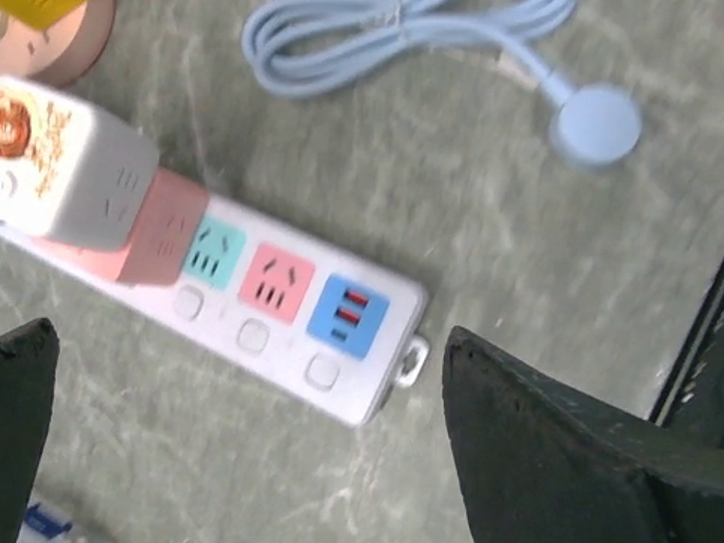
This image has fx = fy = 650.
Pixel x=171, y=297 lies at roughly 0.350 m from the camera.
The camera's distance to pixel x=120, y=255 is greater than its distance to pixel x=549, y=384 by 0.179 m.
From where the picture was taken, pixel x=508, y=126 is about 0.350 m away.
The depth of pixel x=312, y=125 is 0.370 m.
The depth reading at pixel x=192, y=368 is 0.381 m.
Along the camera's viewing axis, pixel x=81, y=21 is 0.369 m out.
